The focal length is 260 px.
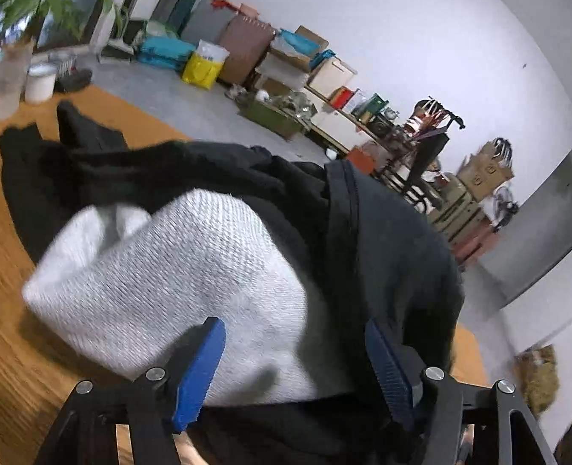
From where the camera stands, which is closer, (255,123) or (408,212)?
(408,212)

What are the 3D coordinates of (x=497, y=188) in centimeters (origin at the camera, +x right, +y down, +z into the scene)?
(213.7, -49.8, 199.2)

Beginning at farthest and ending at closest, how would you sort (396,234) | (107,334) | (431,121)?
(431,121), (396,234), (107,334)

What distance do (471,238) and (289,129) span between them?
2.052 metres

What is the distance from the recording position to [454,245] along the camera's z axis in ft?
7.650

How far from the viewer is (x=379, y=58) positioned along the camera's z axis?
1.854m

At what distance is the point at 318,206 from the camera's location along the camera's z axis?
15.1 centimetres

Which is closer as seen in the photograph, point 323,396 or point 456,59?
point 323,396

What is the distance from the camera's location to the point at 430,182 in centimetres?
208.8

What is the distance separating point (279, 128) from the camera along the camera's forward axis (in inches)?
70.63

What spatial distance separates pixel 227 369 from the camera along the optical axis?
126 mm

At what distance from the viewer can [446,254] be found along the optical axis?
13.0cm

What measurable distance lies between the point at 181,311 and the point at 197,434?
115mm

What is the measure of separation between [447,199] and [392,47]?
59.64 inches

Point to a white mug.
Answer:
(41, 83)

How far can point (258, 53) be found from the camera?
1809 millimetres

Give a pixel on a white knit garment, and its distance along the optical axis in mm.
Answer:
(179,276), 111 mm

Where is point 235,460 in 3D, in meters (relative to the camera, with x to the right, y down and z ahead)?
(-0.040, 0.166, 0.136)

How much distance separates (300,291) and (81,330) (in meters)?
0.125
